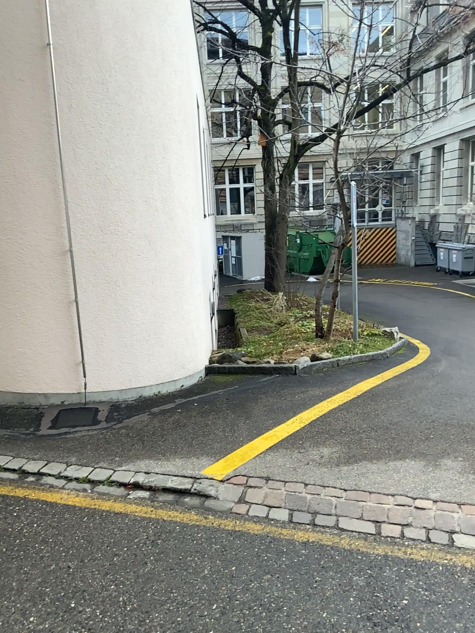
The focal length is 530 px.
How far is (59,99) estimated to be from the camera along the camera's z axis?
3967 mm

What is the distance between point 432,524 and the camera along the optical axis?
8.69ft

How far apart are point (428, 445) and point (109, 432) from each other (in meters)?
2.26

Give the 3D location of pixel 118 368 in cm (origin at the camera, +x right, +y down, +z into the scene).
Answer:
(-101, 51, 453)

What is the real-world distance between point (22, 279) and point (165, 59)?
2.23 meters

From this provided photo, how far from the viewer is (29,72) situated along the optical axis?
3.88m

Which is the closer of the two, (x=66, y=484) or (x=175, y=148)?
(x=66, y=484)

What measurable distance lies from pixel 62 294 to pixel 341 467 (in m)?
2.51

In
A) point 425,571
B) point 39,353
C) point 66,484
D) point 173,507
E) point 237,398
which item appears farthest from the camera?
point 237,398

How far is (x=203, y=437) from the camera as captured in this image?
3740mm

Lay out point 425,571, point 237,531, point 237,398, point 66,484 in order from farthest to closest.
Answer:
point 237,398 → point 66,484 → point 237,531 → point 425,571

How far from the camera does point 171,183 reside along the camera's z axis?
4738 millimetres

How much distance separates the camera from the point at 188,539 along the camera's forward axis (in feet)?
8.48

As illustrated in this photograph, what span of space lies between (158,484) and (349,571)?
1.24 meters

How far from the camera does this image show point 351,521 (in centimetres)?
270

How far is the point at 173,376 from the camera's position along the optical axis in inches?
193

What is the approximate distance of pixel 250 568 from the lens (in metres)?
2.35

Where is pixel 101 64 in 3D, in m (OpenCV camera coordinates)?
(-1.05, -1.90, 4.09)

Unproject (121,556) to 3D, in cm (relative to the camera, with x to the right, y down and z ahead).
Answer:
(-54, 115, 246)

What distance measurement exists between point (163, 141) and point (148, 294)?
1.34 meters

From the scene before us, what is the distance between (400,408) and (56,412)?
280 cm

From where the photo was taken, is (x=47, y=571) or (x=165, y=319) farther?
(x=165, y=319)

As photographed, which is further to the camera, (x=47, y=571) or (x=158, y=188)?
(x=158, y=188)
